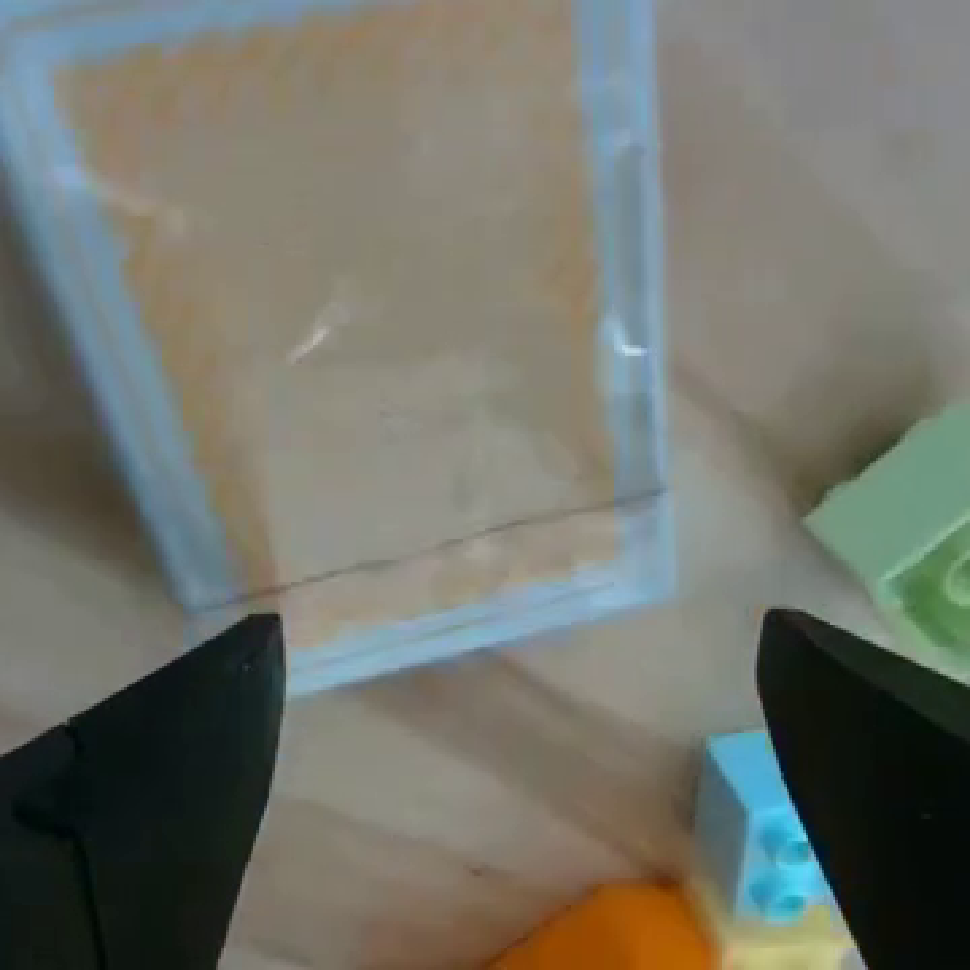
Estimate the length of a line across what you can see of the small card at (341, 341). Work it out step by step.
Real span ≈ 7.8 cm
Opposite edges: (80, 350), (661, 331)
Span in pixels = √((661 - 80)² + (350 - 331)²) = 581 px
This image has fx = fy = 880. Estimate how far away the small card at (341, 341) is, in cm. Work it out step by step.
Distance from the camera = focal length · real span / span in pixels = 880 · 7.8 / 581 = 11.8 cm
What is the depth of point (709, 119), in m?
0.113
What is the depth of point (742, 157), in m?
0.116
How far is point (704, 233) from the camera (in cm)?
12.0
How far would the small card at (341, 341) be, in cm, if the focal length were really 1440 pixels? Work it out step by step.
Distance from the camera = focal length · real span / span in pixels = 1440 · 7.8 / 581 = 19.3 cm
